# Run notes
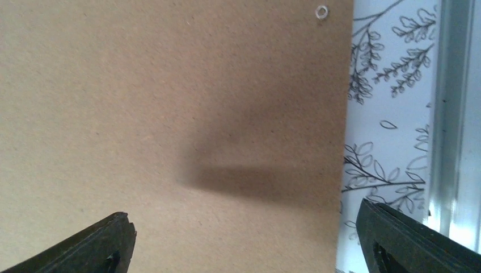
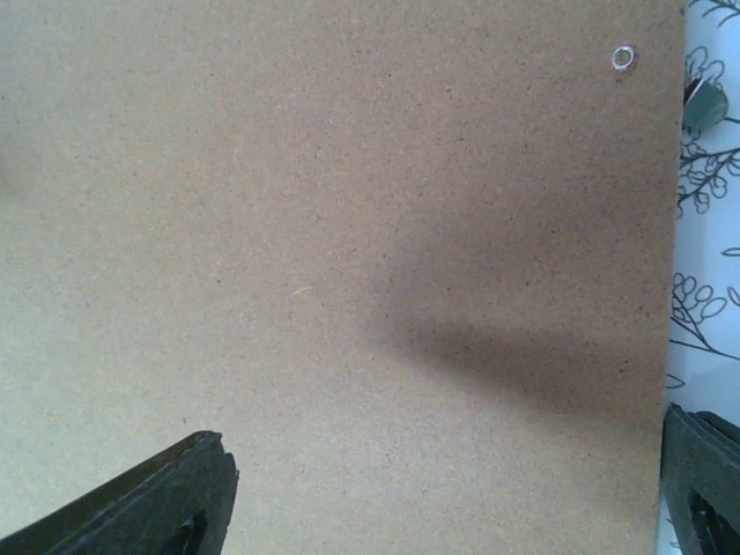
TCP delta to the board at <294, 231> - Left by 40 millimeters, then up by 29 millimeters, then forward by 46 millimeters.
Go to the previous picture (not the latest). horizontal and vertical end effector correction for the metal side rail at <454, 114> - Right by 69 millimeters, then up by 45 millimeters.
